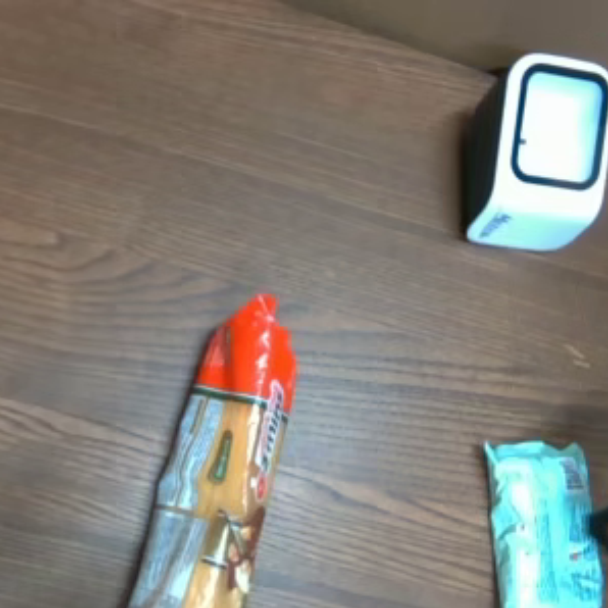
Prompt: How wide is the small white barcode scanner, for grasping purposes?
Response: 3.9 in

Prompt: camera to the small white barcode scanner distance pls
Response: 18.7 in

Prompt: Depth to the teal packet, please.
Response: 18.0 in

